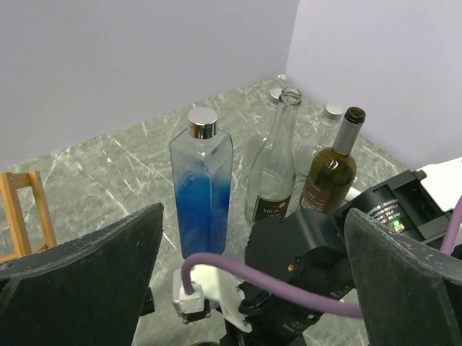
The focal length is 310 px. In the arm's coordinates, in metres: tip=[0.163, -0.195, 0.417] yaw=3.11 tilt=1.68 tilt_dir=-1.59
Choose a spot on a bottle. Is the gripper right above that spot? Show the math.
Bottle: at (202, 145)
Going straight down, the gripper lands: below the picture
Gap right in the picture ≈ -0.049 m
Gap up in the picture ≈ 0.181 m
Picture right, in the arm's axes = (cos(yaw), sin(yaw)) = (cos(3.11), sin(3.11)) = (-1.000, 0.032)
Picture up, in the arm's axes = (-sin(yaw), cos(yaw)) = (-0.032, -1.000)
Move = gap right * picture right + gap up * picture up = -0.049 * (-1.000, 0.032) + 0.181 * (-0.032, -1.000) = (0.043, -0.183) m
New position = tip + move = (0.163, -0.195) + (0.043, -0.183) = (0.206, -0.378) m
Distance to move = sqrt(0.043^2 + (-0.183)^2) = 0.188 m
Lined up (within 0.02 m)? 0.188 >= 0.02, so no
